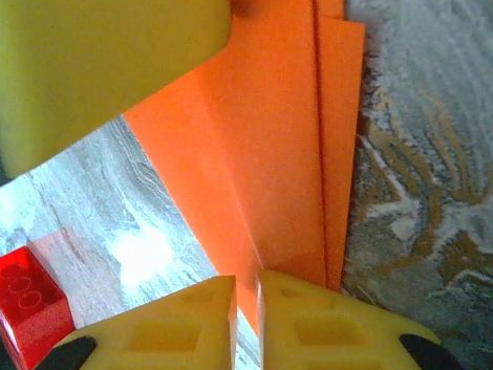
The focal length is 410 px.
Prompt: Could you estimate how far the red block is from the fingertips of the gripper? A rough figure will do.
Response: Approx. 0.20 metres

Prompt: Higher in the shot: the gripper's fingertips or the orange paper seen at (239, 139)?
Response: The orange paper seen at (239, 139)

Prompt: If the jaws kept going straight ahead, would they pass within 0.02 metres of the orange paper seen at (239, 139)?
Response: Nope

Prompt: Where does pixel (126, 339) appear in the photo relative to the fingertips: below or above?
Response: Below

